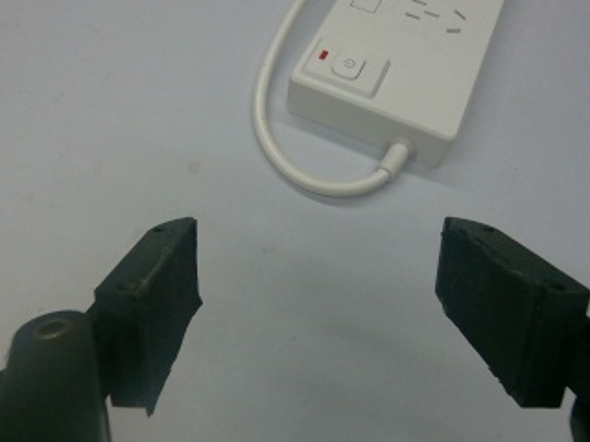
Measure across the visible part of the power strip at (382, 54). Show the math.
Physical span: about 8.3 cm
Edge pixels: (318, 32), (473, 86)
Span in pixels = sqrt((473 - 318)^2 + (86 - 32)^2) = 164 px
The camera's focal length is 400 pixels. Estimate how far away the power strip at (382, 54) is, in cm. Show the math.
Distance from the camera = focal length * physical span / span in pixels = 400 * 8.3 / 164 = 20.2 cm
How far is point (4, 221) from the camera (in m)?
0.185
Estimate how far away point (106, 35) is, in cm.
23.9
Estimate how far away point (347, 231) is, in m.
0.189
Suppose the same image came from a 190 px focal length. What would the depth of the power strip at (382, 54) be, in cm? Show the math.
Distance from the camera = focal length * physical span / span in pixels = 190 * 8.3 / 164 = 9.6 cm
